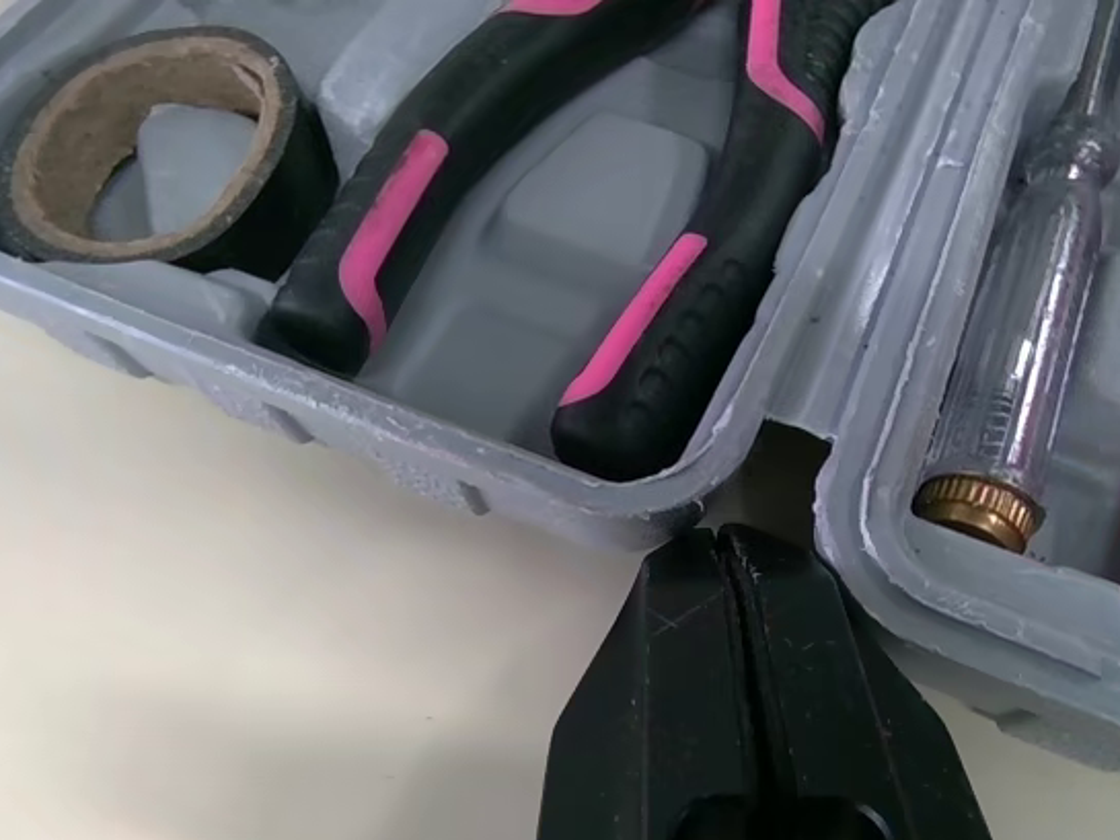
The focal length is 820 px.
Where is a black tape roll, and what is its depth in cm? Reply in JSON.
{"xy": [148, 126], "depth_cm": 11.5}
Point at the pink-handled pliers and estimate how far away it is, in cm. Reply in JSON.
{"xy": [693, 333], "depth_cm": 8.8}
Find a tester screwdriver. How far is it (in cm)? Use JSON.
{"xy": [1032, 265], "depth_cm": 10.1}
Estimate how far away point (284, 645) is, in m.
0.11
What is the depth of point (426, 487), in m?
0.09
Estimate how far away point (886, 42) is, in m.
0.11
